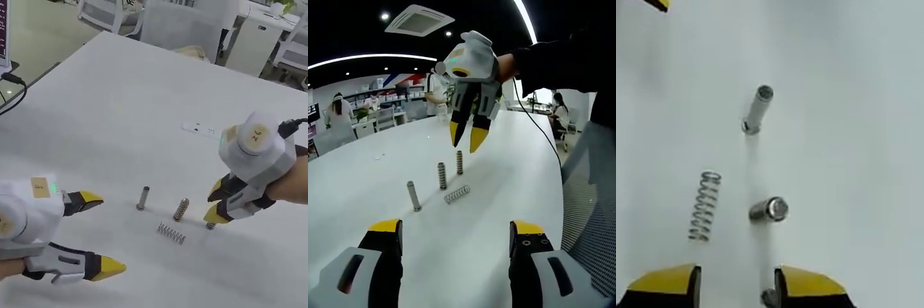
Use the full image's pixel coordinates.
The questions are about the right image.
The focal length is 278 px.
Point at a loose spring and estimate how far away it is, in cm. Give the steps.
Location: (705, 205)
Opposite edges: (698, 240), (711, 171)
Apparent size = √((711 − 698)² + (240 − 171)²) = 70 px
Actual size ≈ 5.6 cm
Depth = focal length × actual size / apparent size = 278 × 5.6 / 70 = 22.2 cm
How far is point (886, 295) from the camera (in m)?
0.201
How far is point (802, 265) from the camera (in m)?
0.205
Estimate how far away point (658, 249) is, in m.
0.198
